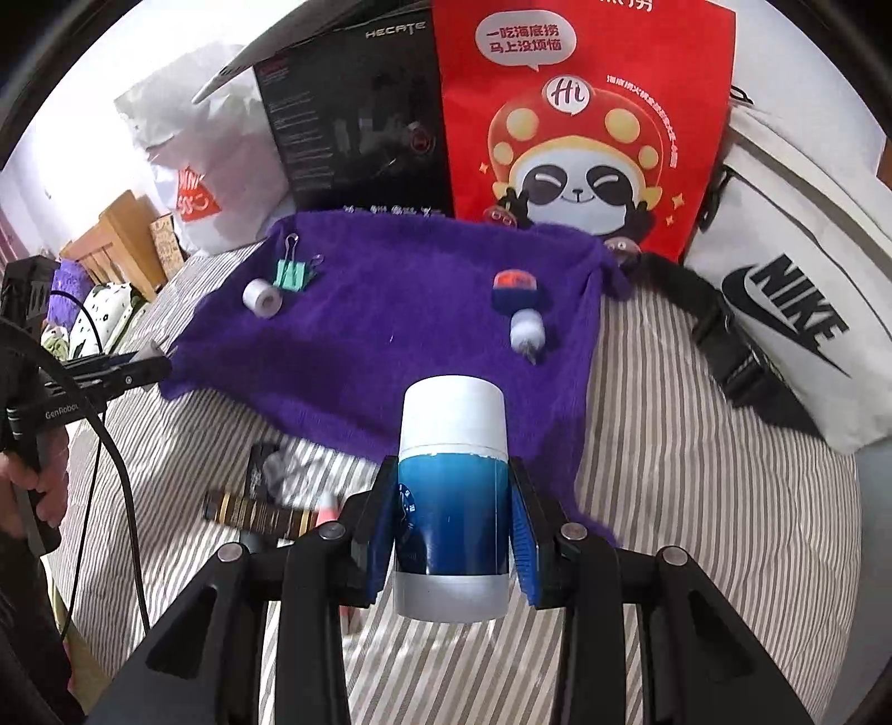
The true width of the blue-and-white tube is 0.033 m.
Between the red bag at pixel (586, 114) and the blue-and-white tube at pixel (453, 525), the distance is 0.280 m.
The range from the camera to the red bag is 0.189 m.
